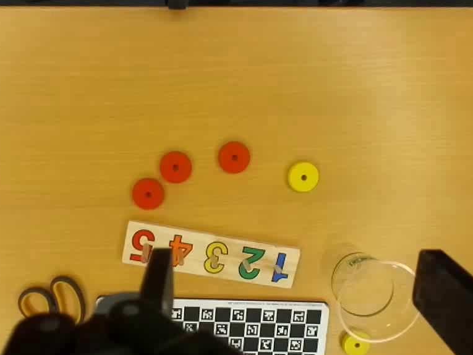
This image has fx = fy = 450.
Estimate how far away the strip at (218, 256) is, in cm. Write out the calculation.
True span ≈ 21.5 cm
Endpoints: (124, 241), (296, 269)
Apparent span = √((296 - 124)² + (269 - 241)²) = 174 px
Distance = focal length × true span / apparent span = 450 × 21.5 / 174 = 55.6 cm
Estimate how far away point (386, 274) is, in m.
0.596
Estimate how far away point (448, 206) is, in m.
0.581
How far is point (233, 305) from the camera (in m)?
0.579
